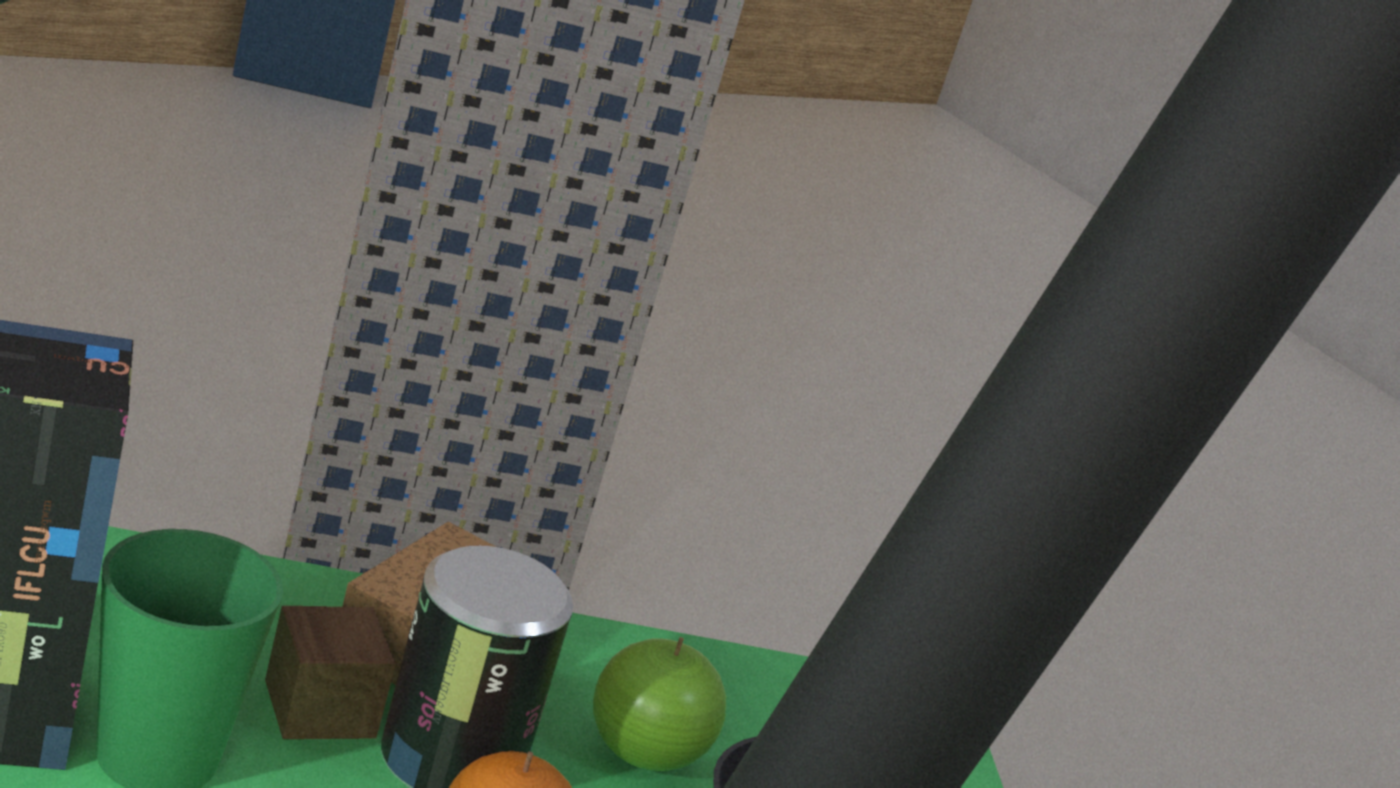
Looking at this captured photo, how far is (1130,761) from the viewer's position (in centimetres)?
275.0

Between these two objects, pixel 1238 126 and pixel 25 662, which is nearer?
pixel 1238 126

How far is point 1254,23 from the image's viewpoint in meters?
0.534

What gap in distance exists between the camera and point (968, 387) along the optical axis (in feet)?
12.291

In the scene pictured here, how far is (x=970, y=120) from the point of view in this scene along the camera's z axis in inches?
208.66

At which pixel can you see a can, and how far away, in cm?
[474,663], 95.4 cm

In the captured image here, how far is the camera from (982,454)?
592 mm

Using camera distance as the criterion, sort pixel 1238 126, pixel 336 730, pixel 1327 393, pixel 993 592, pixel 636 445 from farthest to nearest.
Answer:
pixel 1327 393 → pixel 636 445 → pixel 336 730 → pixel 993 592 → pixel 1238 126

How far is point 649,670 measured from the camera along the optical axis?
40.86 inches

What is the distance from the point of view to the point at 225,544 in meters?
0.957

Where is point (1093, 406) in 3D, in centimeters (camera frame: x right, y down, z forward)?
(11.1, 0.4, 56.7)

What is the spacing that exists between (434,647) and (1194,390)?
1.617ft

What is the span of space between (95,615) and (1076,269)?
0.654 m

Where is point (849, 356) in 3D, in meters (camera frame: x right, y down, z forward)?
(0.276, -0.069, 3.719)

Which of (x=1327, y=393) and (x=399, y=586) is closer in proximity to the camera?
(x=399, y=586)

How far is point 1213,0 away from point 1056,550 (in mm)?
4332

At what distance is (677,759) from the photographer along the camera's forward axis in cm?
104.1

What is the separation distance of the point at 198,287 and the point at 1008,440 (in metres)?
2.799
